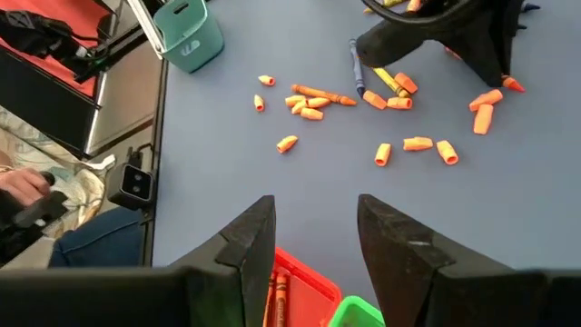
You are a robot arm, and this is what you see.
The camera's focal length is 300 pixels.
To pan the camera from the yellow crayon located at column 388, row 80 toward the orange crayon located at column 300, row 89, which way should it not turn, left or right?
Right.
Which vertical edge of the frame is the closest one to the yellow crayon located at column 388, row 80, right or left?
Right.
